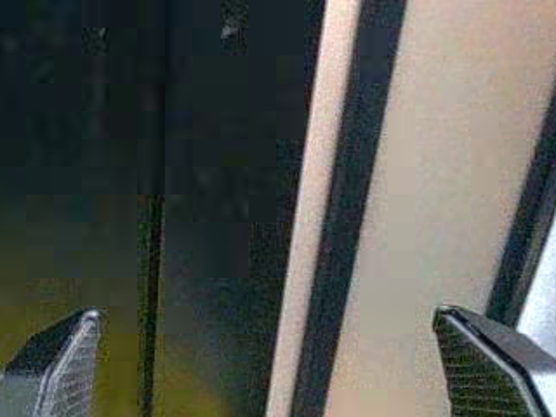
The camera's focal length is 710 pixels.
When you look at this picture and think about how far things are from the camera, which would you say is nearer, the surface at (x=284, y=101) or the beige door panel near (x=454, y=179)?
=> the surface at (x=284, y=101)
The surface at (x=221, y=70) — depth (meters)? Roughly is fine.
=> 0.34 m
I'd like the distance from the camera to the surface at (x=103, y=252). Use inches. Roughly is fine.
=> 13 in
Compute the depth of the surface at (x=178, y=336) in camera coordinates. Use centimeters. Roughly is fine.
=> 38 cm
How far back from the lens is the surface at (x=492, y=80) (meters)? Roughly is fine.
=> 0.91 m
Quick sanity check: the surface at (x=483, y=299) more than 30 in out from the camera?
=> yes
